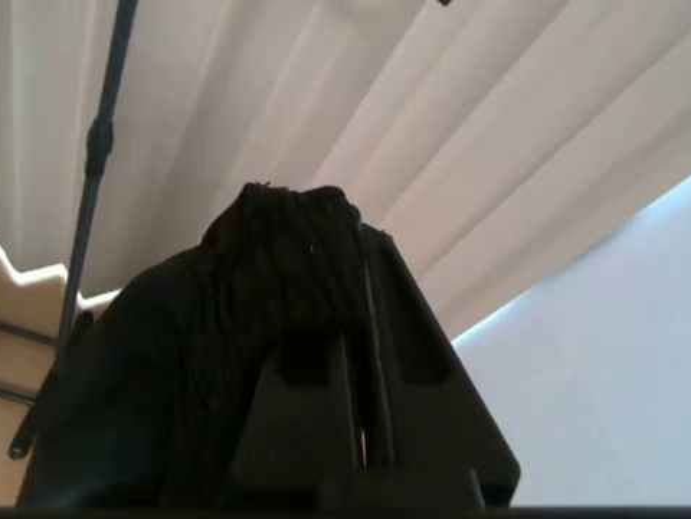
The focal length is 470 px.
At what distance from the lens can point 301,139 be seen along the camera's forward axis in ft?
3.08

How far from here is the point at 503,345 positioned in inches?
48.84

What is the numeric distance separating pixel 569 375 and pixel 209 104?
0.94m

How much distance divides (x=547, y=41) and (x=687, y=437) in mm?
683

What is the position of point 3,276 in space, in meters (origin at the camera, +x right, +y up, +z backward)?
(-0.962, -0.047, -1.248)

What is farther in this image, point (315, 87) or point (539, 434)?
point (539, 434)

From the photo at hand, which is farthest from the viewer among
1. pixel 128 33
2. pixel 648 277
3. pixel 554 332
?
pixel 554 332

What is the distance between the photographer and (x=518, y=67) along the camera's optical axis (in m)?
0.81

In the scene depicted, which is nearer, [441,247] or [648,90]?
[648,90]

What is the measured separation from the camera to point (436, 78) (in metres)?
0.83

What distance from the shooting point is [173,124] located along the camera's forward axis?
37.79 inches

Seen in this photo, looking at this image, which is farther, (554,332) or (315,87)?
(554,332)

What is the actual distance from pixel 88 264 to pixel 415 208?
2.894 ft

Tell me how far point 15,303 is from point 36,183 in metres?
0.40

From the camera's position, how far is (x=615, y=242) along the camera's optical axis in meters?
1.06

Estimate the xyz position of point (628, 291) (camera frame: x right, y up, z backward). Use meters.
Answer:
(0.570, -0.066, -0.991)

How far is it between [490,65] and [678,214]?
1.624 ft

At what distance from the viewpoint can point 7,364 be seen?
1.13 meters

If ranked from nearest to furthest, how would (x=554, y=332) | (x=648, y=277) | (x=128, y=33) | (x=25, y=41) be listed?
(x=128, y=33)
(x=25, y=41)
(x=648, y=277)
(x=554, y=332)

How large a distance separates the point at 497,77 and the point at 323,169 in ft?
1.20

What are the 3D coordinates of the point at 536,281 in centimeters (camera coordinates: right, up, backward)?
(46.3, -5.4, -118.3)

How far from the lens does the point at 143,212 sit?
115.0 cm

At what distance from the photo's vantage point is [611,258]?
105.1 cm
